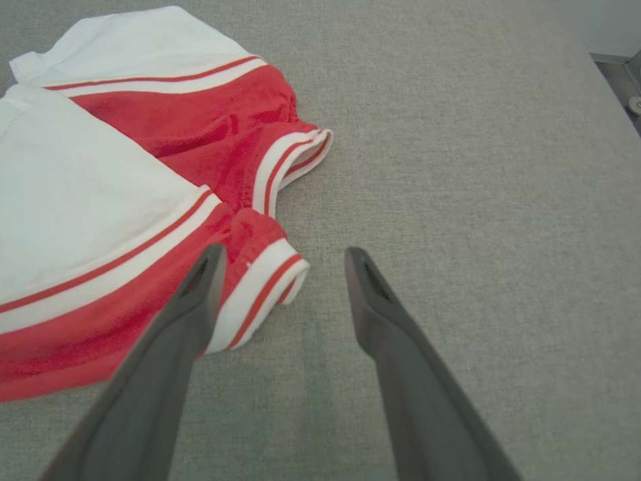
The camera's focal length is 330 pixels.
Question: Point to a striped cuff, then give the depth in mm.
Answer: column 264, row 280, 141 millimetres

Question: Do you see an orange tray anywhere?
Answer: nope

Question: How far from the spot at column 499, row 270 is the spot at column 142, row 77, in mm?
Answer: 243 millimetres

